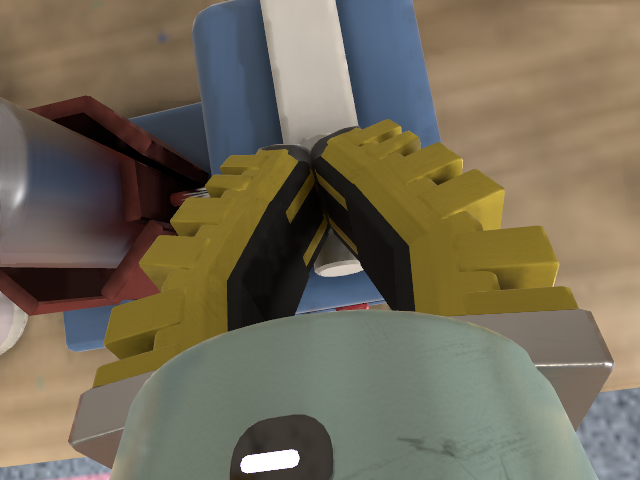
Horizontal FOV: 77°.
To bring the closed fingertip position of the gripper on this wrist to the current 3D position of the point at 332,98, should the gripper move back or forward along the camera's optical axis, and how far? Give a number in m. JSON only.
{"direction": "forward", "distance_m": 0.035}

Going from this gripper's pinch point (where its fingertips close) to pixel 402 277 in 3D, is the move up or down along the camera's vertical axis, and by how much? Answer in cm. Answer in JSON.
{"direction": "down", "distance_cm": 1.9}

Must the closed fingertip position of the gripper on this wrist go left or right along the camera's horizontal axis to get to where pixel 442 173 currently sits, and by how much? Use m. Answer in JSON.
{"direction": "right", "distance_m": 0.027}

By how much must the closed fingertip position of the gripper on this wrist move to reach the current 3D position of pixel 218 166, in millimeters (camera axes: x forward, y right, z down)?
(58, -45, -21)

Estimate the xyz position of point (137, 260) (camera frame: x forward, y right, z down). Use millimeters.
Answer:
(202, -92, 10)

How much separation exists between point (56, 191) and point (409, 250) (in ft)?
0.508

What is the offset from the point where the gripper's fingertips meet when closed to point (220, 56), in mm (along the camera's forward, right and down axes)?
(60, -45, -70)

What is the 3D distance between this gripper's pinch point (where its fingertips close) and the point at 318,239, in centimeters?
1.2

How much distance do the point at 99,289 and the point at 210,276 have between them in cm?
22.1

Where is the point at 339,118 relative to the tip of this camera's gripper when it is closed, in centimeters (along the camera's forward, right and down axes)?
(3.4, 0.7, -3.4)

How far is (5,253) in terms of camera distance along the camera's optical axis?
0.526 ft

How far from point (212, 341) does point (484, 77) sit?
1.036 feet

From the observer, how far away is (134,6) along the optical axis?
344 mm

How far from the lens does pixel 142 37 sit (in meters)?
0.341

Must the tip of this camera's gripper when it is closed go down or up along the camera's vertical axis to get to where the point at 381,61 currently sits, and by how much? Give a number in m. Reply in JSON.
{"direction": "up", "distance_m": 0.063}

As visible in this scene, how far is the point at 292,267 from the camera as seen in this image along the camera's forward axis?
10.5cm

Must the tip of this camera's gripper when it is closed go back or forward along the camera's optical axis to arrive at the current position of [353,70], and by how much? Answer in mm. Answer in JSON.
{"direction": "forward", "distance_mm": 52}

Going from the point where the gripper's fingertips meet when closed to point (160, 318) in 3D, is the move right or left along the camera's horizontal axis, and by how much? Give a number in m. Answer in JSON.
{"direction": "left", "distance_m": 0.030}

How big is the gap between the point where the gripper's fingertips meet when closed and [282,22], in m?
0.086

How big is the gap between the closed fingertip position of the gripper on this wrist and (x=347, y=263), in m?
0.028
